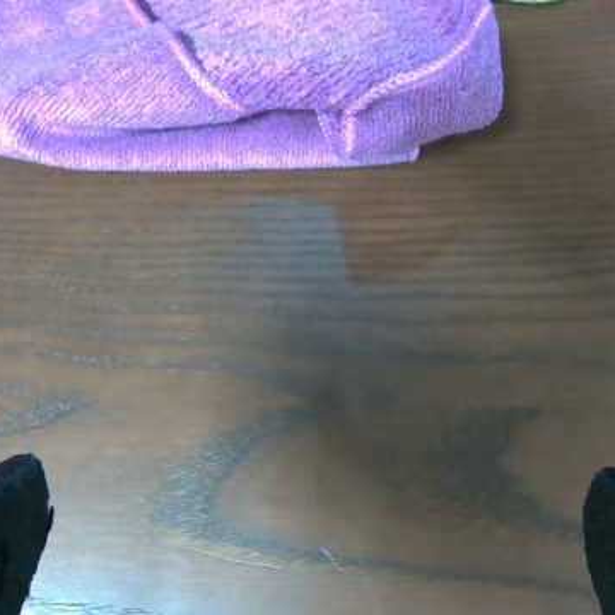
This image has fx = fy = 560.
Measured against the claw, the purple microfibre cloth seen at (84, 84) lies left.
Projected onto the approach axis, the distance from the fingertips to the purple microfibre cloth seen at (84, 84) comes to 5 inches.
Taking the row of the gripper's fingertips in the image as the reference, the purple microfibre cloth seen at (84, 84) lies above it.
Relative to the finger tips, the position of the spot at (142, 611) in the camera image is lower.
